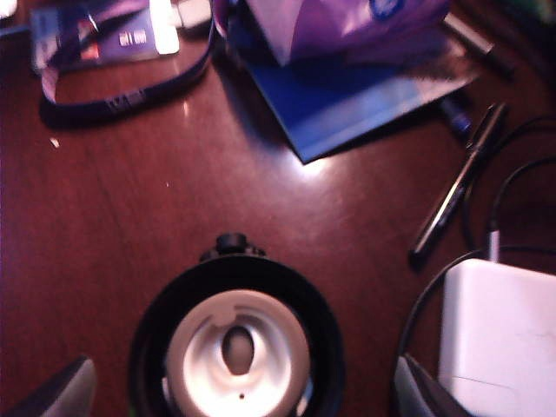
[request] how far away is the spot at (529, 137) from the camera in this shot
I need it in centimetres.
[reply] 28.6 cm
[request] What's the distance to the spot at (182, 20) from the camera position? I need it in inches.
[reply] 12.1 in
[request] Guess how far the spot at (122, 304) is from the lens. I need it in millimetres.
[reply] 225 mm
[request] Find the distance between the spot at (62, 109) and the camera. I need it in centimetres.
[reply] 26.8 cm
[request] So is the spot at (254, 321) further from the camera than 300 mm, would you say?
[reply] no
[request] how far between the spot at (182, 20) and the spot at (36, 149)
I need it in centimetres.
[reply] 14.3 cm
